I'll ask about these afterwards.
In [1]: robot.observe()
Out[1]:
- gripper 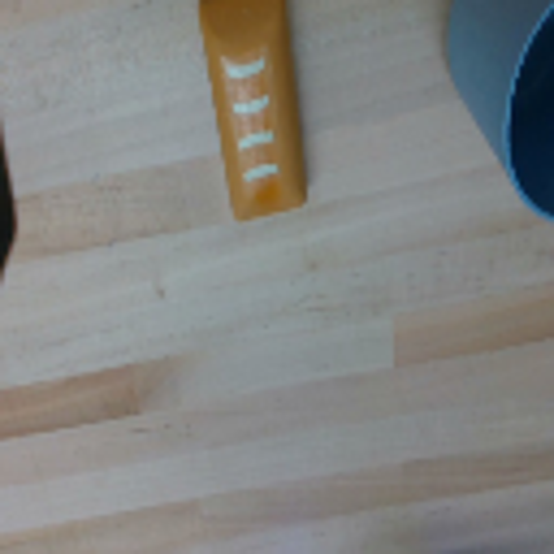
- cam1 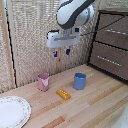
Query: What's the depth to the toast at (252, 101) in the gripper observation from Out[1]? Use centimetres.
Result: About 30.2 centimeters.
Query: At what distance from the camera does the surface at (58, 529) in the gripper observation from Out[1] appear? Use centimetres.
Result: About 45.7 centimeters.
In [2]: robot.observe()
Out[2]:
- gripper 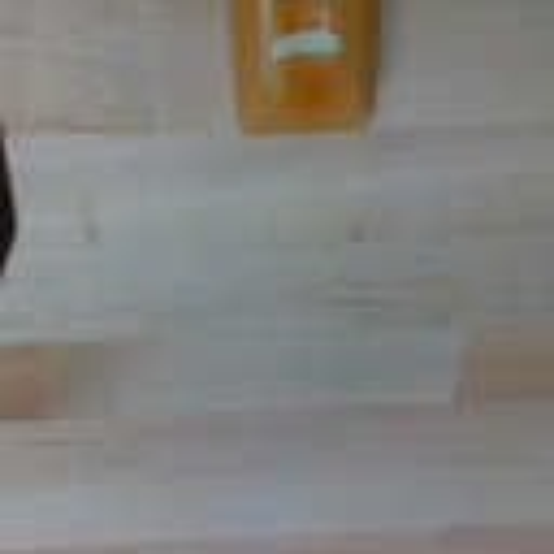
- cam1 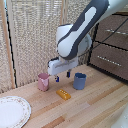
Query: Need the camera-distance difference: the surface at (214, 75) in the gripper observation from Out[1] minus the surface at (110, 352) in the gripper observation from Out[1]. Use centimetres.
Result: About -9.5 centimeters.
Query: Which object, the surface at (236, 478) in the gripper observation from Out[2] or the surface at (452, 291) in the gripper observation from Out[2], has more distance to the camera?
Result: The surface at (236, 478) in the gripper observation from Out[2].
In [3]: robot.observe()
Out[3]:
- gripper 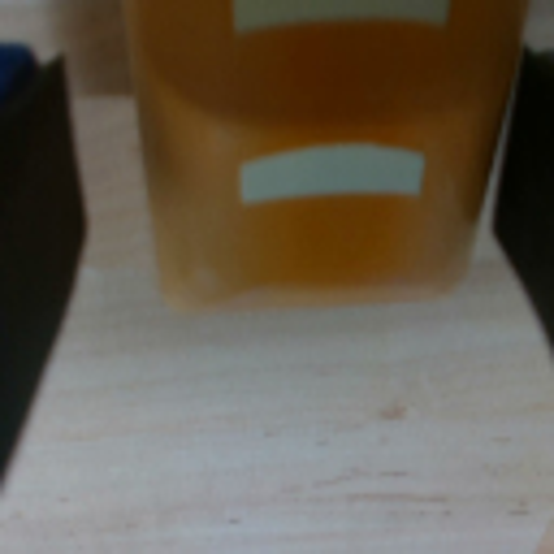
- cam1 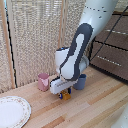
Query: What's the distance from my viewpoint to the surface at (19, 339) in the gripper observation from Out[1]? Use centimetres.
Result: About 38.7 centimeters.
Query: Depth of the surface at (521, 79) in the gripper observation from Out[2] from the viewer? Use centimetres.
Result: About 19.7 centimeters.
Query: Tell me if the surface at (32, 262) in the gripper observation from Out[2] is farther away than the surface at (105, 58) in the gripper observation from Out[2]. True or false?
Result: True.
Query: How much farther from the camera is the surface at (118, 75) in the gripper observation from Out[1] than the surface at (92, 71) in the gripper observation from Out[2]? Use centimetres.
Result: 13.0 centimeters.
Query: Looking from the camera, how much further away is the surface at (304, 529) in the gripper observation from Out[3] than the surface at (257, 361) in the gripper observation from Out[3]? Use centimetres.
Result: About 3.1 centimeters.
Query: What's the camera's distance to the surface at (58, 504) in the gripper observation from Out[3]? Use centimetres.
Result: About 13.1 centimeters.
